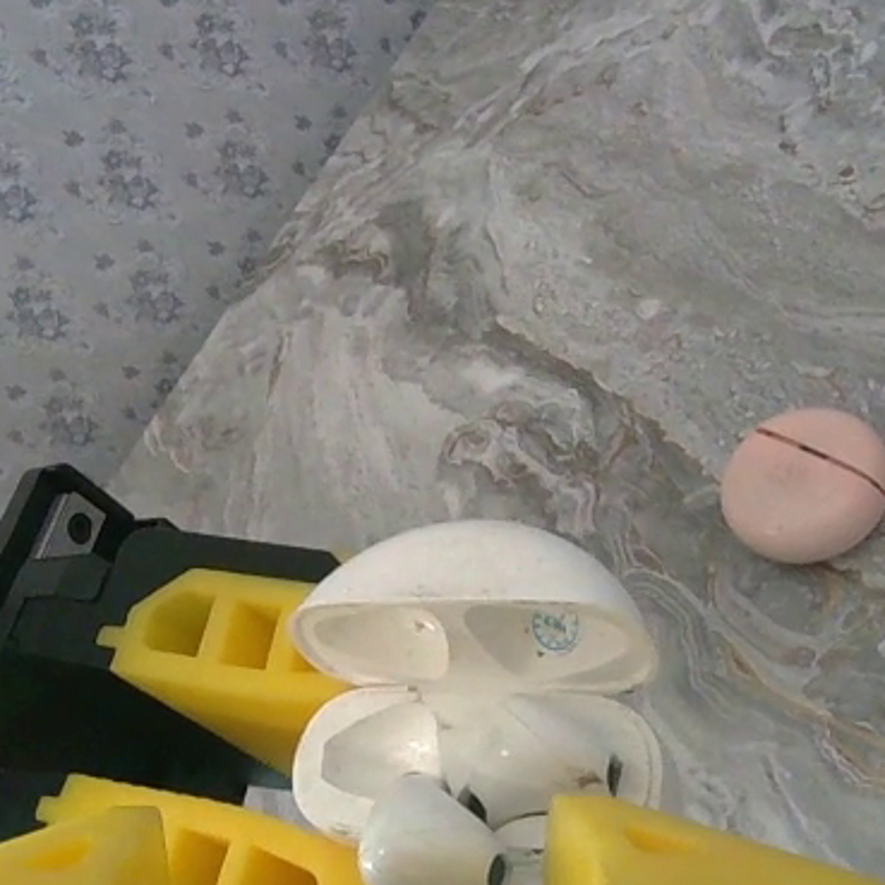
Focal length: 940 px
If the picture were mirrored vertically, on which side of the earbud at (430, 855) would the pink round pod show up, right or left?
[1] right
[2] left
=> 1
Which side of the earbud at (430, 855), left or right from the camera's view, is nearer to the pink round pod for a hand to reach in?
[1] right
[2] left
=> 1
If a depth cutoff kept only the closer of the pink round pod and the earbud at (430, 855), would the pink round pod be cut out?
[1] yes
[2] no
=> 1
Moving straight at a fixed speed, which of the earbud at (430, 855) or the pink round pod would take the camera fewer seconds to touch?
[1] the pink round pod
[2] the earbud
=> 2
